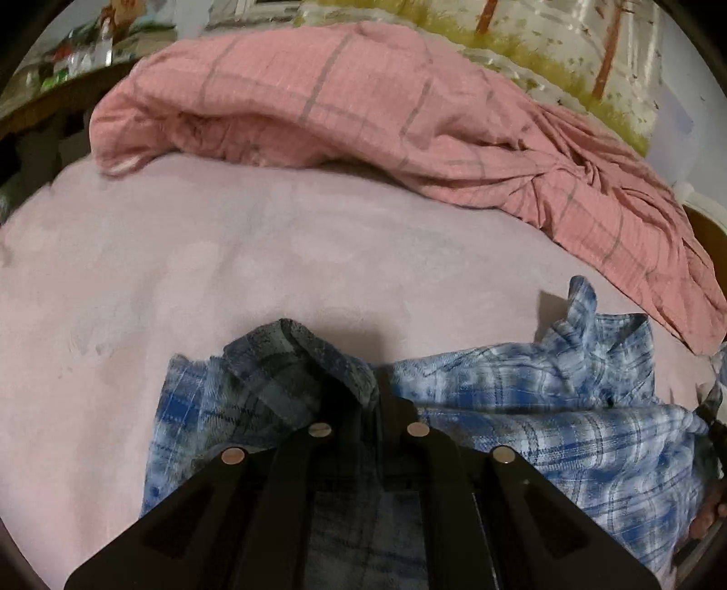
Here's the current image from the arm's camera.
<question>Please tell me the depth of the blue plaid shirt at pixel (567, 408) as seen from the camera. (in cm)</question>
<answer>about 14.7 centimetres</answer>
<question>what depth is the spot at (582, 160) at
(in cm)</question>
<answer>about 41.4 centimetres</answer>
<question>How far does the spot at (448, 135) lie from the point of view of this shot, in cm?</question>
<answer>about 28.8 centimetres</answer>
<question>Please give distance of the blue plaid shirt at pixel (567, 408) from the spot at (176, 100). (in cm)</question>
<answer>about 44.6 centimetres</answer>
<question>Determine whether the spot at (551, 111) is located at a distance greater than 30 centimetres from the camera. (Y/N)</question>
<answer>Y</answer>
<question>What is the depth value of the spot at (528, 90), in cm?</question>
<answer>about 55.6 centimetres</answer>
